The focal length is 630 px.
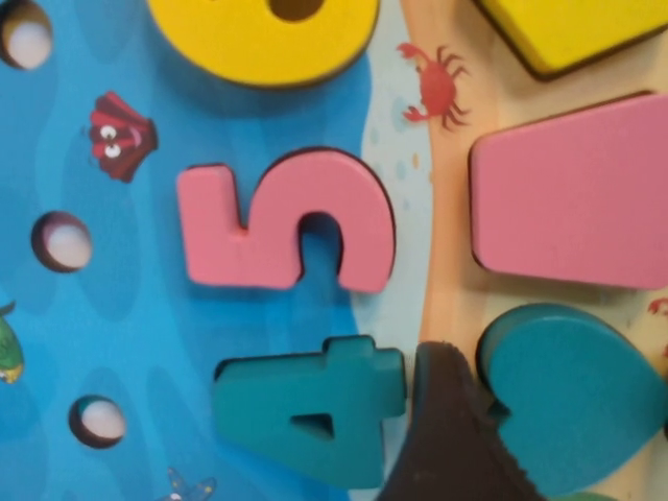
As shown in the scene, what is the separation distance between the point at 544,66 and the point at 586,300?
0.044 meters

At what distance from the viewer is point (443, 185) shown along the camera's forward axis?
116mm

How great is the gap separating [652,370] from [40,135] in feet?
0.399

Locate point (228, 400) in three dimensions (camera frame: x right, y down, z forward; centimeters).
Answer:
(-2.1, 2.8, 12.4)

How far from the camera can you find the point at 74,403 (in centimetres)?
13.6

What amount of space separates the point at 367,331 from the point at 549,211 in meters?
0.041

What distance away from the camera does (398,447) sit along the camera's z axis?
0.428ft

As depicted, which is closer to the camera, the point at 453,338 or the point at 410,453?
the point at 410,453

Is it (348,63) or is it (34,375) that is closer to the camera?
(348,63)

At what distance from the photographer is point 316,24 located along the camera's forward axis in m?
0.105

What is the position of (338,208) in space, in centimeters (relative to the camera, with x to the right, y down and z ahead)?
(0.1, -0.9, 11.2)

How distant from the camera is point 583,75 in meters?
0.110

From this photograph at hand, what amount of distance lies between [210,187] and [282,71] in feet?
0.078

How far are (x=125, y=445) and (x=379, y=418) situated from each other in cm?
5.6

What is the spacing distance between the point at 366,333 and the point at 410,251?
0.019 metres

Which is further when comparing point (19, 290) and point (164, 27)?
point (19, 290)

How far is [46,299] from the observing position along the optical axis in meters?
0.130

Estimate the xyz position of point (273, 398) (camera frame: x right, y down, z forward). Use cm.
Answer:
(-1.2, 2.7, 12.2)

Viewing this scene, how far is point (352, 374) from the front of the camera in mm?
119

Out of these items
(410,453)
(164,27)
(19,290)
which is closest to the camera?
(410,453)

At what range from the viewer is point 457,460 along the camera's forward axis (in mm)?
73

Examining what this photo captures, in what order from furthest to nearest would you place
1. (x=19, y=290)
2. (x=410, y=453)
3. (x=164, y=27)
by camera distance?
(x=19, y=290) > (x=164, y=27) > (x=410, y=453)

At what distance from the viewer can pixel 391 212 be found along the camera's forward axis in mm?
115
